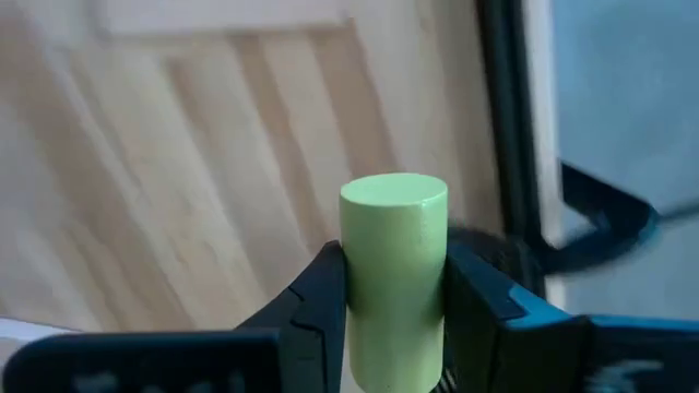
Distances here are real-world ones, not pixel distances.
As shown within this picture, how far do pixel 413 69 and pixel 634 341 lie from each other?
20.4cm

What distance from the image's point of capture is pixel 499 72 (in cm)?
20.8

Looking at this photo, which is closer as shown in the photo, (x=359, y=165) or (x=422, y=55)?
(x=422, y=55)

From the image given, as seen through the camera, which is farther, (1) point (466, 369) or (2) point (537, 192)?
(2) point (537, 192)

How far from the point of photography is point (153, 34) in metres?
0.196

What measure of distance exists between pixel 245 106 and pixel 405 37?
0.105m

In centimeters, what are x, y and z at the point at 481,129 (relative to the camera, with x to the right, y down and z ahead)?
(8.3, -4.5, 23.5)

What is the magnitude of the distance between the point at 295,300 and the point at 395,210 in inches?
1.17

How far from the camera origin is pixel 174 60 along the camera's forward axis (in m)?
0.203

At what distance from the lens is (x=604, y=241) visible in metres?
0.227

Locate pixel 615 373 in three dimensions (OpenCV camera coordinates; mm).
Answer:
(27, 19, 37)

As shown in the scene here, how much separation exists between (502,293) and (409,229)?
24mm

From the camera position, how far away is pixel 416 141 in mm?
235

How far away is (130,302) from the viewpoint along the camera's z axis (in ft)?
0.847

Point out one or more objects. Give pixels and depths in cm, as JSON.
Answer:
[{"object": "light green block", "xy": [393, 251], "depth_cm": 8.4}]

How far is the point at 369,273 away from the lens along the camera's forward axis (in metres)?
0.087

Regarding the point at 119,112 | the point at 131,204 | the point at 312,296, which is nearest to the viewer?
the point at 312,296

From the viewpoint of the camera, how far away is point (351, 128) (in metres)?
0.227
